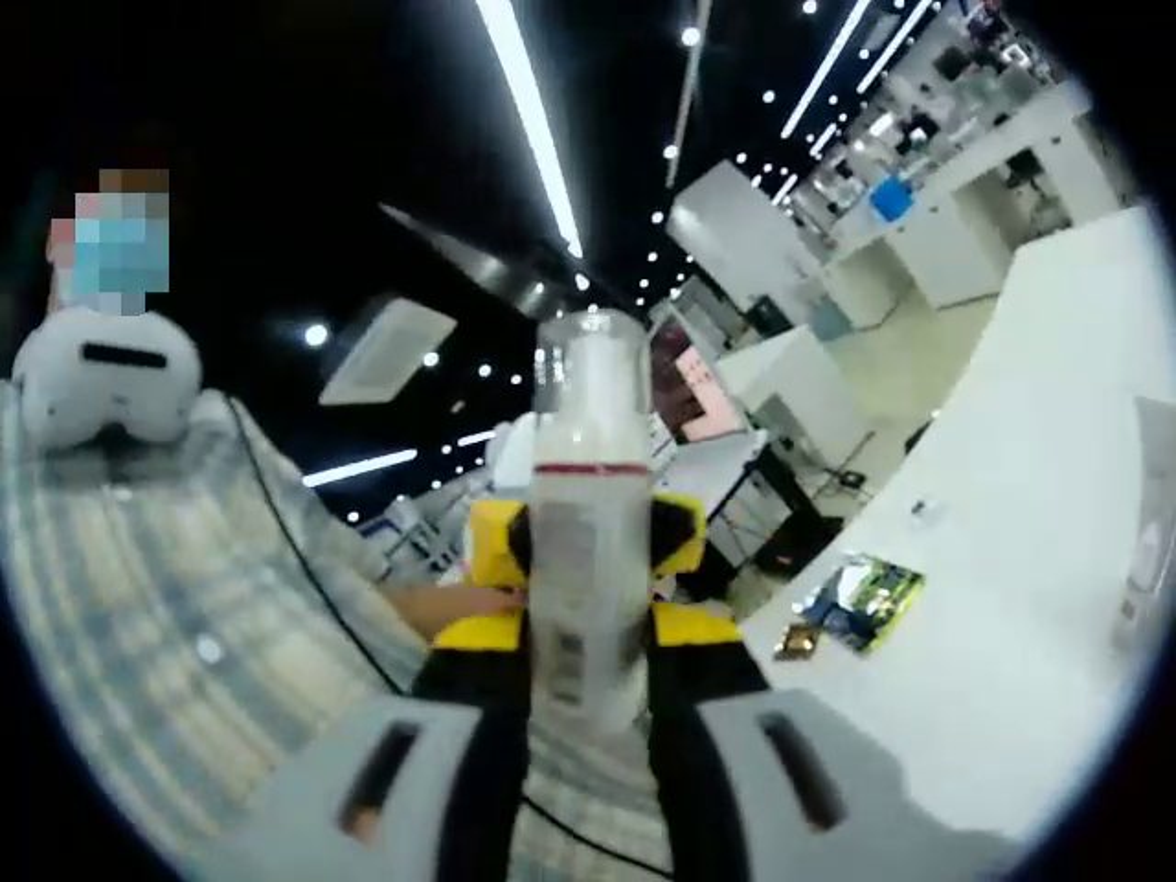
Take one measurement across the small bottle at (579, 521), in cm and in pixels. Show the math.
True size ≈ 2.9 cm
Edge pixels: (531, 521), (649, 523)
Size in pixels = √((649 - 531)² + (523 - 521)²) = 118 px
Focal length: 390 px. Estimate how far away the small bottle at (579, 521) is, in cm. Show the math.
Distance = focal length × true size / size in pixels = 390 × 2.9 / 118 = 9.6 cm
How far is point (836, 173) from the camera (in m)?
3.456
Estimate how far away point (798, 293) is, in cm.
347.9
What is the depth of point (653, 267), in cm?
539.6
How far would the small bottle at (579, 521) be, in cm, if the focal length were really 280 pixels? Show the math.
Distance = focal length × true size / size in pixels = 280 × 2.9 / 118 = 6.9 cm
